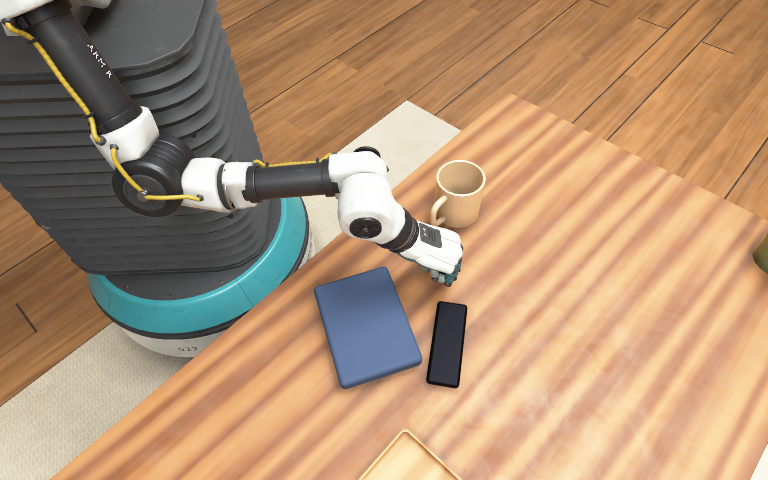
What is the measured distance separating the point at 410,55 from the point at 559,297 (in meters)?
1.455

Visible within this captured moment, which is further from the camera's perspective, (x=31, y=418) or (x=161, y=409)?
(x=31, y=418)

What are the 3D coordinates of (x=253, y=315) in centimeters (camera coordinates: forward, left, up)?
(83.9, 21.7, -12.5)

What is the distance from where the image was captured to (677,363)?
2.497 feet

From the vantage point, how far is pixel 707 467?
677 mm

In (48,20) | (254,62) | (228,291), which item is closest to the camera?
(48,20)

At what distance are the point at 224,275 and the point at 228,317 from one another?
3.79 inches

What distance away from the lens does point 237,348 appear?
0.806m

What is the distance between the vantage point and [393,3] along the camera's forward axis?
2.242m

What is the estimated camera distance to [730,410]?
71.8cm

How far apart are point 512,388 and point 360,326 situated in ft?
0.808

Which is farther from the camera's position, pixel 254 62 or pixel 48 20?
pixel 254 62

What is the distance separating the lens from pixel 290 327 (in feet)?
2.701

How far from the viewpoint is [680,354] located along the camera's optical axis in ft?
2.523

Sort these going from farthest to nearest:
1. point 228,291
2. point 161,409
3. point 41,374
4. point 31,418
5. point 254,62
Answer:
point 254,62 > point 41,374 > point 31,418 > point 228,291 > point 161,409

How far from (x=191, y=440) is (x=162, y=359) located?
634mm

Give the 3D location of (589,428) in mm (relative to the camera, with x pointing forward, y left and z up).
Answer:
(712, -290, -266)

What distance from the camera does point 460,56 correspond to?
199.7 cm

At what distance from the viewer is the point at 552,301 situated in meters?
0.830

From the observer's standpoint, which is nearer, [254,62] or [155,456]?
[155,456]

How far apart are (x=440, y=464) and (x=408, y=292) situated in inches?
10.83

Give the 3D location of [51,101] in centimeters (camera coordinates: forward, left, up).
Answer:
(77.0, 50.7, 21.1)

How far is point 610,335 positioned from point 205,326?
2.747 ft
